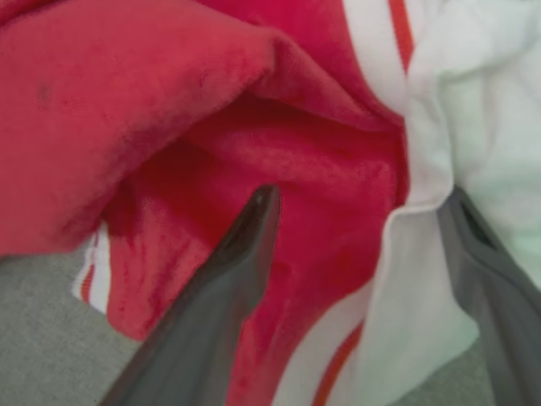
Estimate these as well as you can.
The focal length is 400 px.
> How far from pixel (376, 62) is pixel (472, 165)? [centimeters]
3 centimeters
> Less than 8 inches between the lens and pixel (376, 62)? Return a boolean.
true
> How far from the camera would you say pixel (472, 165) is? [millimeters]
83 millimeters
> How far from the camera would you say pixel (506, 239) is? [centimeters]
9 centimeters
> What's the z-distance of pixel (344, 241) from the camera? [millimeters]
111 millimeters
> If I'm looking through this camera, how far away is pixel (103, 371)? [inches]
6 inches
